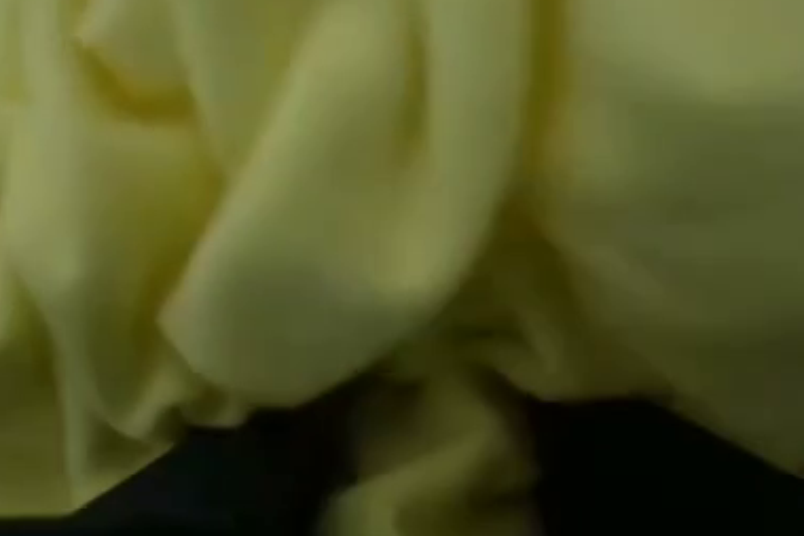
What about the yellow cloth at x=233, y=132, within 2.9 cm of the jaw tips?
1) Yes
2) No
2
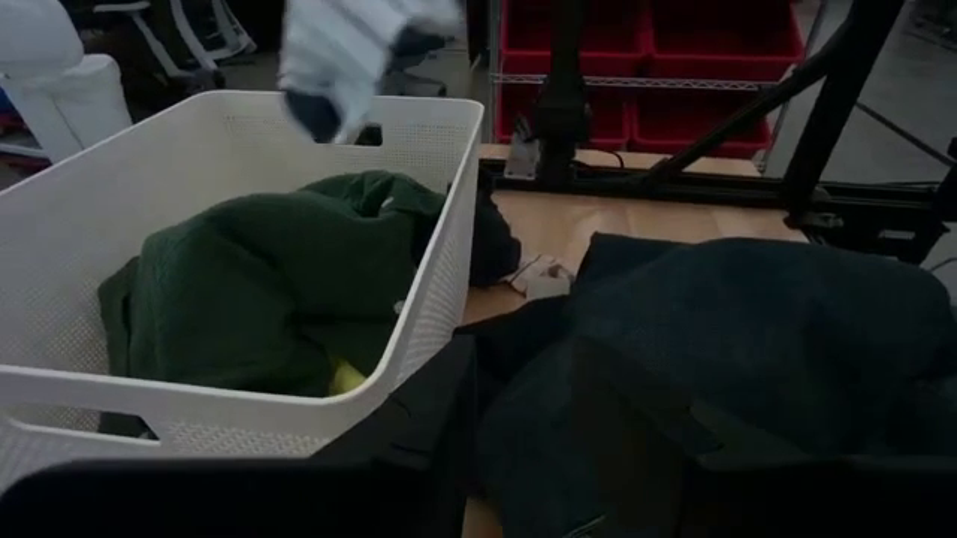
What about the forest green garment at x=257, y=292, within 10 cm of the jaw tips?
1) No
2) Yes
1
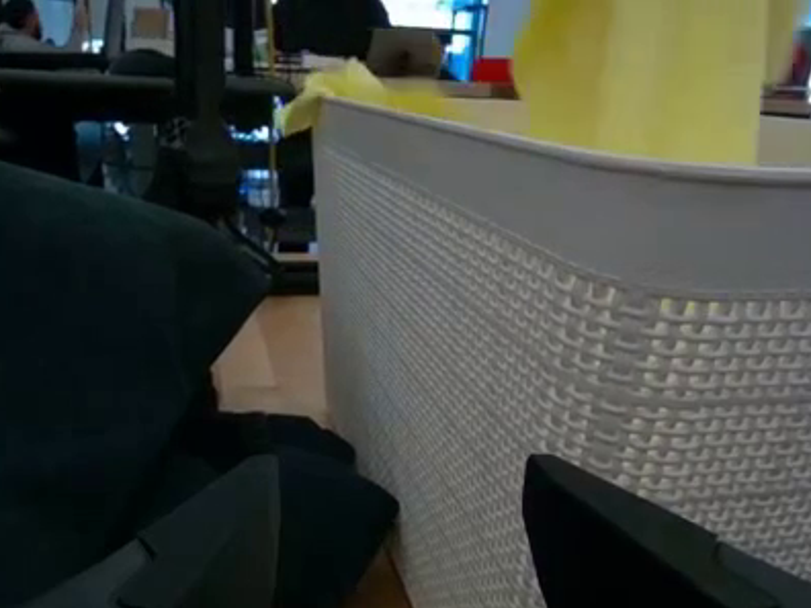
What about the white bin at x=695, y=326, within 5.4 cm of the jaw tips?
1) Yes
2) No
2
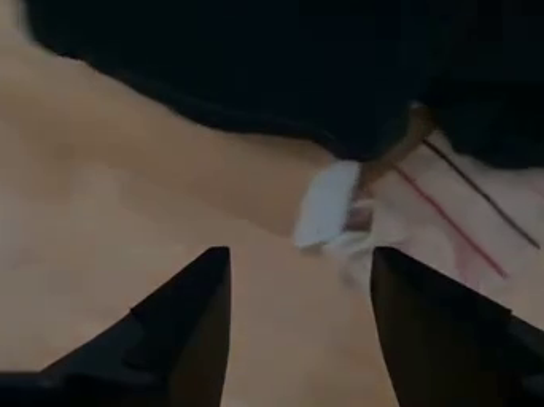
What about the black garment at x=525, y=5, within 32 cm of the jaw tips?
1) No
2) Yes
2
